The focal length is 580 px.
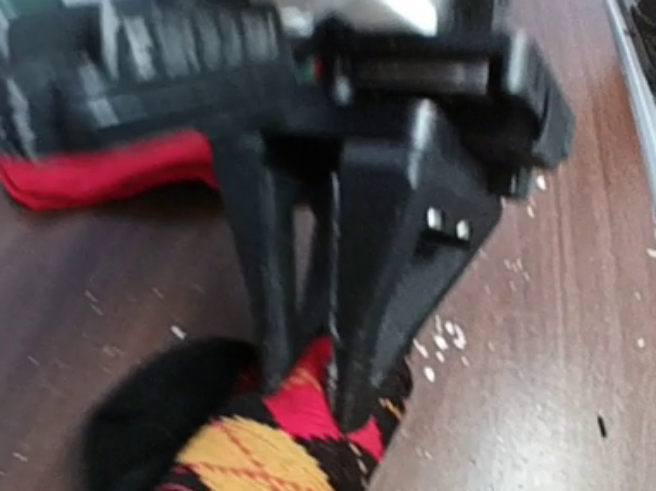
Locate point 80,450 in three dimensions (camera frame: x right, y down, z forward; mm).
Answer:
(-83, 71, 177)

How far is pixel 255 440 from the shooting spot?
0.136 metres

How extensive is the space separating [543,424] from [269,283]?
0.120 m

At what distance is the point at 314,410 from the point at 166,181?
0.520 ft

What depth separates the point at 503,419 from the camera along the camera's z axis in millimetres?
200

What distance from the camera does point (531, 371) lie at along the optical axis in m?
0.214

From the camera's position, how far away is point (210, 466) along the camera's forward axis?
12.8 centimetres

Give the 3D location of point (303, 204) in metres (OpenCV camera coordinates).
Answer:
(-0.007, -0.012, 0.164)

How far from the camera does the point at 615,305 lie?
238 millimetres

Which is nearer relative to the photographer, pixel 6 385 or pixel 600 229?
pixel 6 385

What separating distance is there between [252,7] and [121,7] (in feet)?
0.084

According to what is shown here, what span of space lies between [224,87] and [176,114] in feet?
0.034

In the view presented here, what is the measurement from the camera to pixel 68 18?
0.066m

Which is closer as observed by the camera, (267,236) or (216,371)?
(267,236)

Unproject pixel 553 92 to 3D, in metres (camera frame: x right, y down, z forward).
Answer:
(0.054, -0.036, 0.128)

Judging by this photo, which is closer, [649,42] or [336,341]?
[336,341]

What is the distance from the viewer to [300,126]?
0.136 m

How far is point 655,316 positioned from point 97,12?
0.833 feet

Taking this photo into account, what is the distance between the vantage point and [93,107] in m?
0.067

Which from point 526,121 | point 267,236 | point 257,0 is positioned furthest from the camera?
point 267,236

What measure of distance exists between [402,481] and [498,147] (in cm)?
11.3

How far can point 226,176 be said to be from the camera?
5.95 inches

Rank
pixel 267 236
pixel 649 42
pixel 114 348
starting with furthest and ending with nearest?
pixel 649 42 → pixel 114 348 → pixel 267 236
